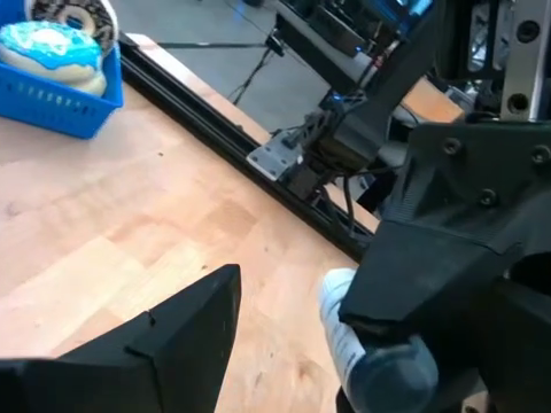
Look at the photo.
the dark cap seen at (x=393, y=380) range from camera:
7.4 cm
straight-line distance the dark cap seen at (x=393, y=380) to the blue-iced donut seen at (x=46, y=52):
38.4 cm
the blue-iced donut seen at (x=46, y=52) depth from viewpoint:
33.8 cm
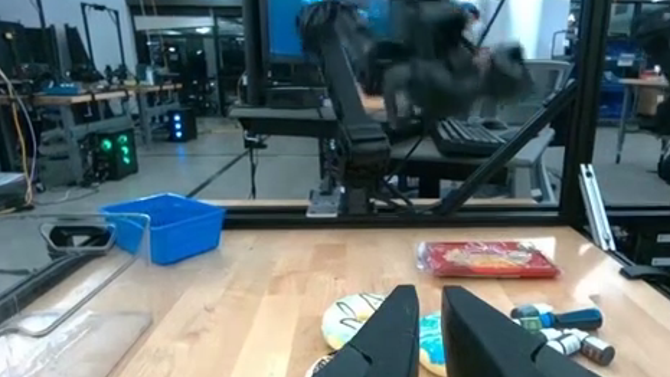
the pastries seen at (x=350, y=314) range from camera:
45.2 cm
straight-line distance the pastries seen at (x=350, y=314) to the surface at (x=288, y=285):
12.6 cm
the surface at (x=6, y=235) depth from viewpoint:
326.2 cm
